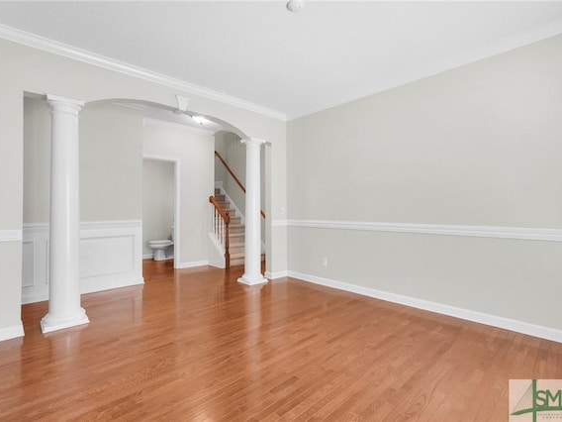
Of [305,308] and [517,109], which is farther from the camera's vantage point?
[305,308]

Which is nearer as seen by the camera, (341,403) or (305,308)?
(341,403)

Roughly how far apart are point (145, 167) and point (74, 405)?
6.47 m

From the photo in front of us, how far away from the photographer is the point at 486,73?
2947 mm

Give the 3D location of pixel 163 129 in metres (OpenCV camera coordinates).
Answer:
(-2.21, -1.54, 5.72)

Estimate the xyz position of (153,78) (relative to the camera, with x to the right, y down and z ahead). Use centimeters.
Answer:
(-150, -157, 360)

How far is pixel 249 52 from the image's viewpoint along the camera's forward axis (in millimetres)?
3102

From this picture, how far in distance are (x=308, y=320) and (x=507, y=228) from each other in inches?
86.5

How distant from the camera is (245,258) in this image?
4.84 metres

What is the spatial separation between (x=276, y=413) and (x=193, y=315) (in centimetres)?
189

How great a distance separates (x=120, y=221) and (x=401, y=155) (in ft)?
13.9

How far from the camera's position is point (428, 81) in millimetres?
3384

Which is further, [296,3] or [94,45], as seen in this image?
[94,45]

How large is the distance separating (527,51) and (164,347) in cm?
427

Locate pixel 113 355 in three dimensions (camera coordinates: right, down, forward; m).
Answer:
(-1.37, 1.18, 2.49)

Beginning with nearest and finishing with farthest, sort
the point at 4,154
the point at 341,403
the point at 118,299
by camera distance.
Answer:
the point at 341,403
the point at 4,154
the point at 118,299

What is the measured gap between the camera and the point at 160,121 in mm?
5618

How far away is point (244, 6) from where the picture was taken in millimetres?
2408

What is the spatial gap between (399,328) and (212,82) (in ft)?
11.8

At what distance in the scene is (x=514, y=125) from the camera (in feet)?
9.07

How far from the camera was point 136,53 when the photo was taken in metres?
3.17

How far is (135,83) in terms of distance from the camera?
3.51m

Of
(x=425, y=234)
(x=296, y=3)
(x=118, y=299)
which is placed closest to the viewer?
(x=296, y=3)
